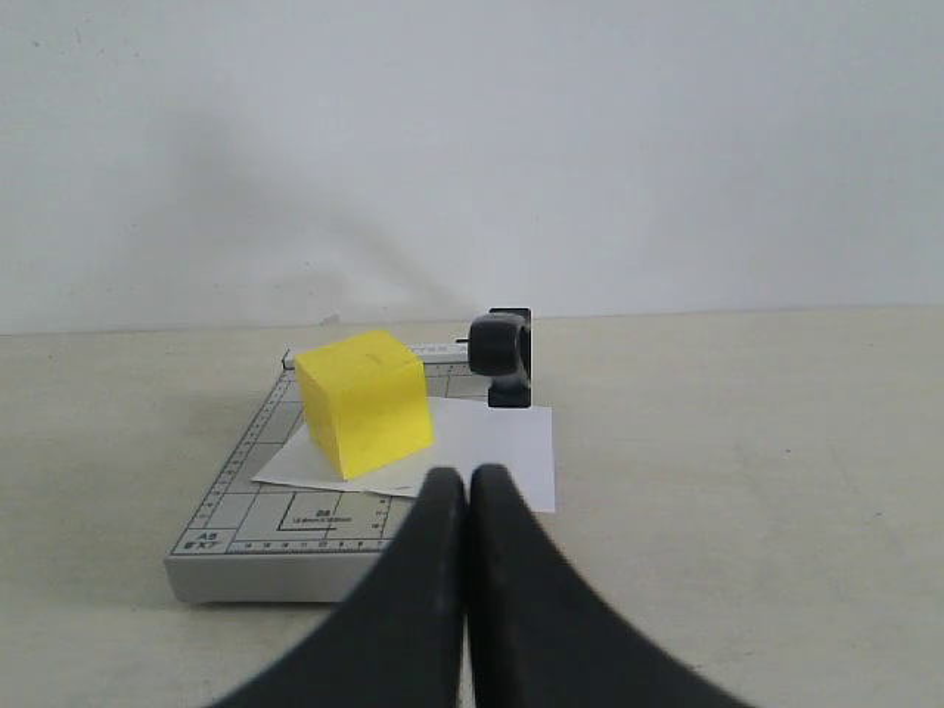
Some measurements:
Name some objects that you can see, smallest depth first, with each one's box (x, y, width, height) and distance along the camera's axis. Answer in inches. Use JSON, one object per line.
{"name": "gray metal platform", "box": [164, 344, 324, 259], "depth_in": 15.5}
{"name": "yellow cube", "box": [295, 330, 139, 149], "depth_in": 16.6}
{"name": "white paper sheet", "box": [252, 397, 304, 115], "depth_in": 18.4}

